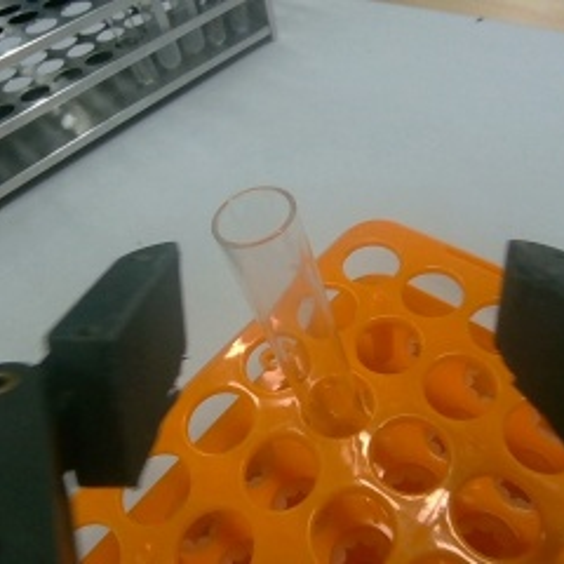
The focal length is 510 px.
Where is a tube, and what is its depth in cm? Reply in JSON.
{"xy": [259, 231], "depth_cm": 9.2}
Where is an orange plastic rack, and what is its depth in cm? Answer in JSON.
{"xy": [452, 487], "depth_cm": 11.7}
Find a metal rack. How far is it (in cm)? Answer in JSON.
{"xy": [19, 78], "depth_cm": 29.3}
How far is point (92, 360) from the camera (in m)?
0.070
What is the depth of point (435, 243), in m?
0.165
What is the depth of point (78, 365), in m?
0.070
